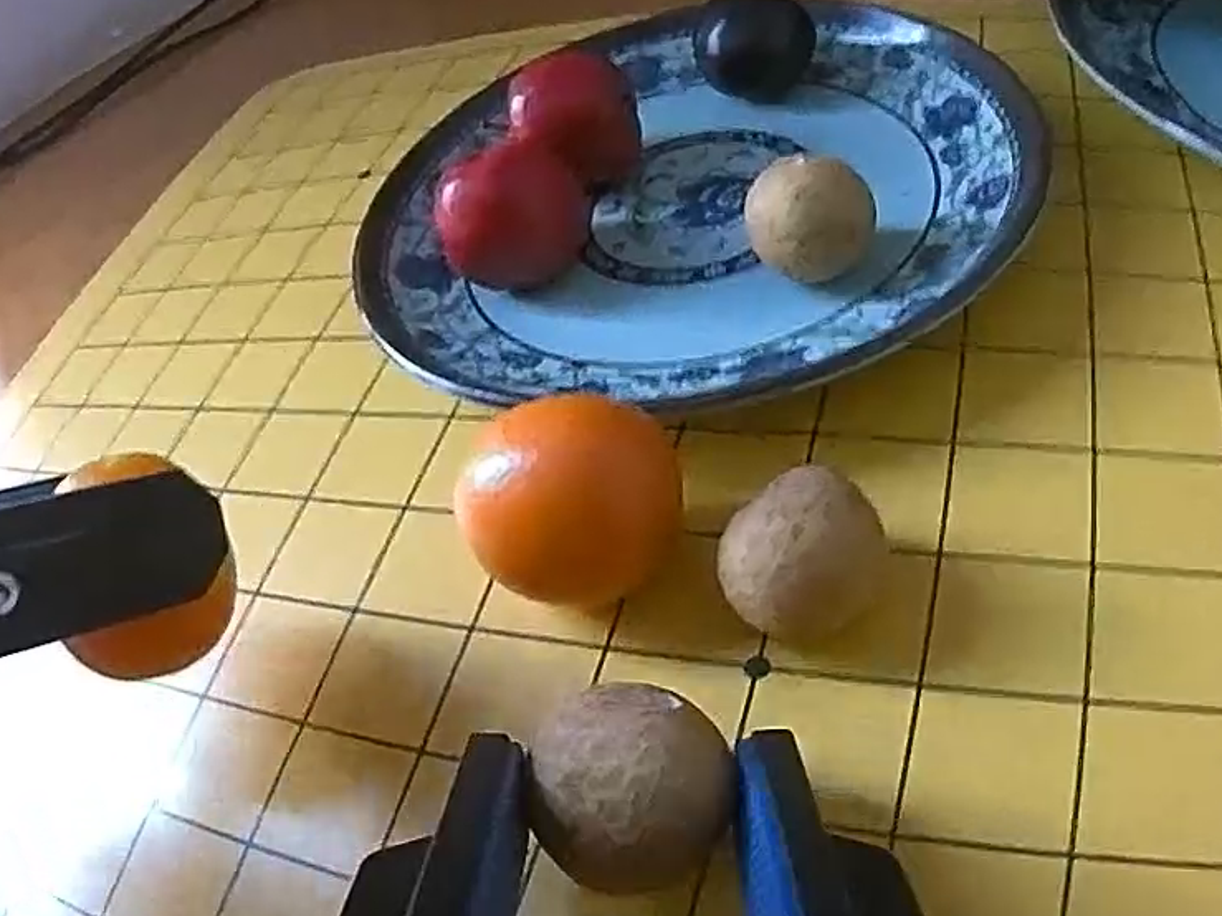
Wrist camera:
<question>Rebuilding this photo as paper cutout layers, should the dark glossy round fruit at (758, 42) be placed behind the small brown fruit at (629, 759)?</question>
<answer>yes</answer>
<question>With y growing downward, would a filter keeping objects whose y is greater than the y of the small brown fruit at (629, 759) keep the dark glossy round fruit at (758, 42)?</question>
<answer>no</answer>
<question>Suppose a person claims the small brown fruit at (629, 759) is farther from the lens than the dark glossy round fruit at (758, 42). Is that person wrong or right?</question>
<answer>wrong</answer>
